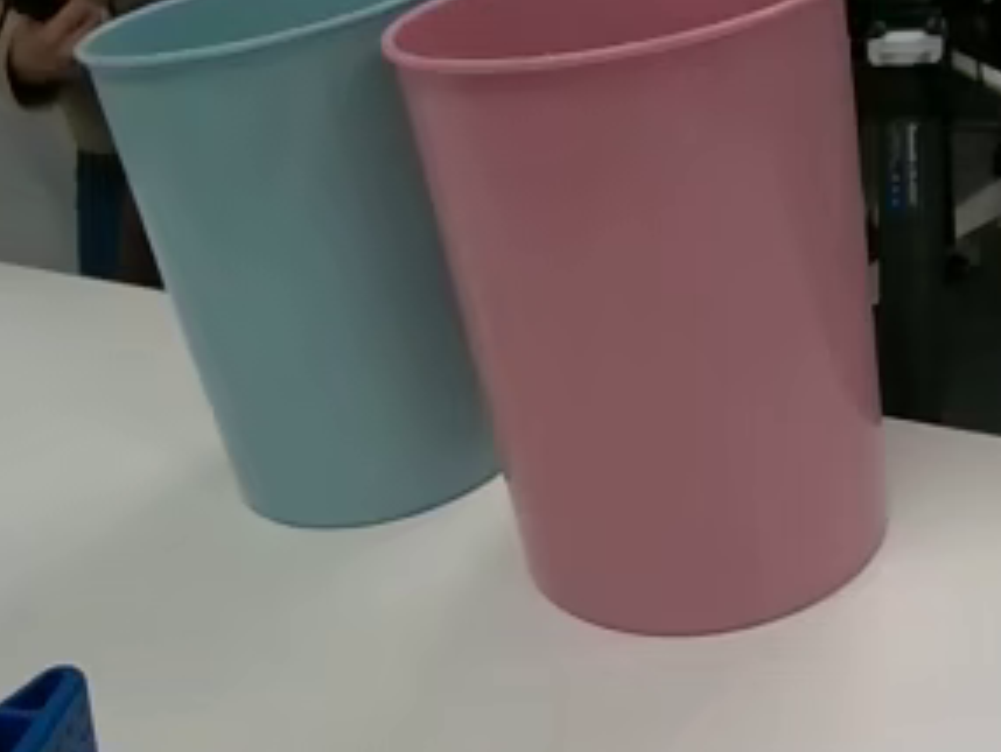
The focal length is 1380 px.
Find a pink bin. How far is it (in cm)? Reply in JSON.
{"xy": [656, 236], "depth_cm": 42.7}
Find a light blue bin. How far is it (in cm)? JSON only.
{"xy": [274, 173], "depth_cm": 52.8}
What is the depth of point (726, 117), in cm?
41.5
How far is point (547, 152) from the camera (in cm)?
42.0
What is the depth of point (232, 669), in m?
0.518
